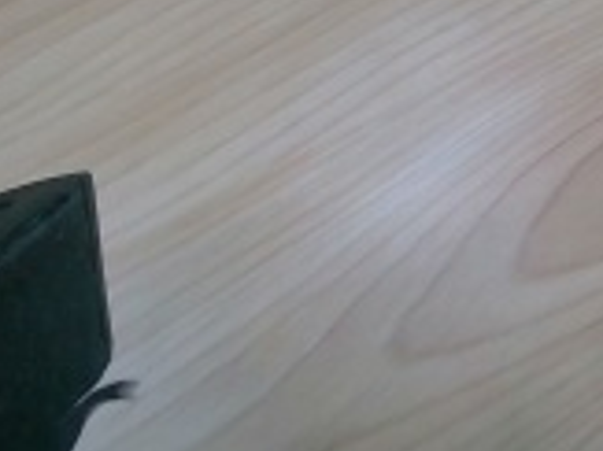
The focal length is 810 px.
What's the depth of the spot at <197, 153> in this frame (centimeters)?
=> 16.0 cm
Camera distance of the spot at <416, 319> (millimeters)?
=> 140 mm
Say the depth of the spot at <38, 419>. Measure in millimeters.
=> 82 mm
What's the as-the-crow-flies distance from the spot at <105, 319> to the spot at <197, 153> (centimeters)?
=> 7.0 cm
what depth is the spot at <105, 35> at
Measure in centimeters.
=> 17.7 cm
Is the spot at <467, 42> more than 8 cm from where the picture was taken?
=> Yes
